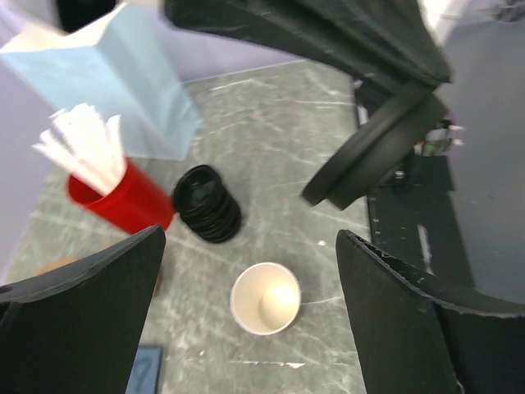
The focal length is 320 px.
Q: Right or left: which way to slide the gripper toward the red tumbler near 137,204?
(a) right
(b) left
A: (b)
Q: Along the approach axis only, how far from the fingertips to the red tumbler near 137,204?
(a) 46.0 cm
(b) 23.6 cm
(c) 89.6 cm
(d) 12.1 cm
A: (b)
